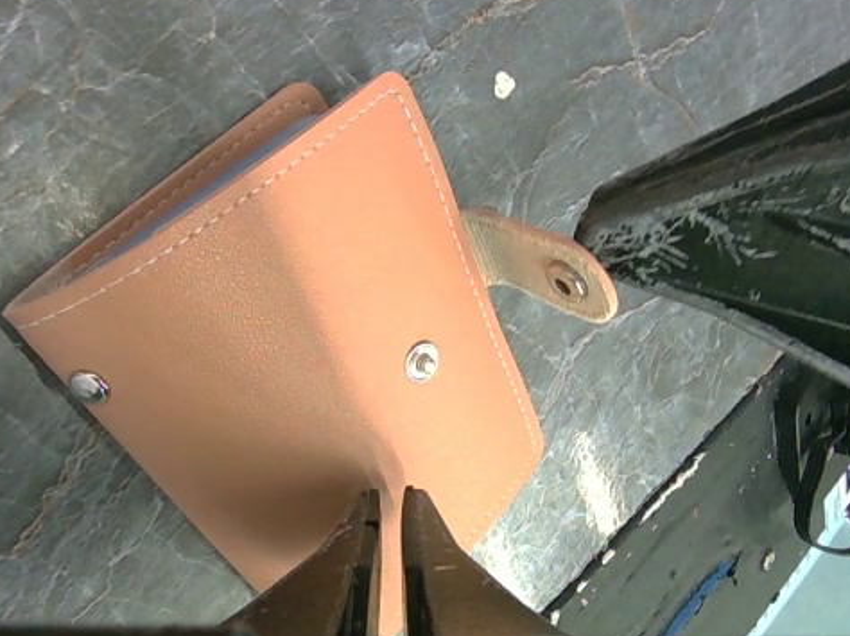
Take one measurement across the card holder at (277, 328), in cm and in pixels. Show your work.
Real span ≈ 10.6 cm
Opposite edges: (183, 167), (502, 509)
Span in the image = √((502 - 183)² + (509 - 167)²) = 468 px
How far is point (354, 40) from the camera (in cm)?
14.3
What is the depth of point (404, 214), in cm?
13.7
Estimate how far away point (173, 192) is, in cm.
12.7
